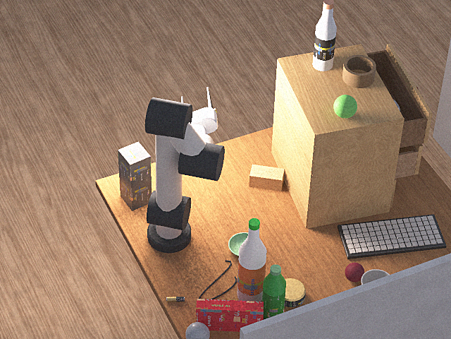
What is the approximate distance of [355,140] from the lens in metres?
3.570

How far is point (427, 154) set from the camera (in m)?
5.347

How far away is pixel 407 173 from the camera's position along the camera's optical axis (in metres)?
3.750

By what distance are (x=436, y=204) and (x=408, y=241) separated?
20.2 centimetres

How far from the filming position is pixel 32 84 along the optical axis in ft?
18.429

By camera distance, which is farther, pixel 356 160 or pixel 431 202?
pixel 431 202

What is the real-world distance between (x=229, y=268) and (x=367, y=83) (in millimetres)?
668

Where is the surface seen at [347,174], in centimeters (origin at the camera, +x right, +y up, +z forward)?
(35.4, -1.5, 366.1)

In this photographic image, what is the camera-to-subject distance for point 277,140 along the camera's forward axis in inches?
153.80

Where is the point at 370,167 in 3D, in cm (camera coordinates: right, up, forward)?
(42.3, 0.5, 366.9)

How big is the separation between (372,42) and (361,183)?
2.289 metres

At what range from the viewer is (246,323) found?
11.360 ft

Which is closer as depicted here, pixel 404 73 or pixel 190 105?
pixel 190 105

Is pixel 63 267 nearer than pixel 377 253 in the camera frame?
No

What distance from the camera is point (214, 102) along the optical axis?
5.558 m

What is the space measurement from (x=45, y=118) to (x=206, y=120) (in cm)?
204.3

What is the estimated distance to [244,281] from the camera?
3500 millimetres

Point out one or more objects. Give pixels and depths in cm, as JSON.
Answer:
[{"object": "box", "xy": [266, 177], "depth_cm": 385.9}, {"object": "ball", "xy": [345, 106], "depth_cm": 351.4}]
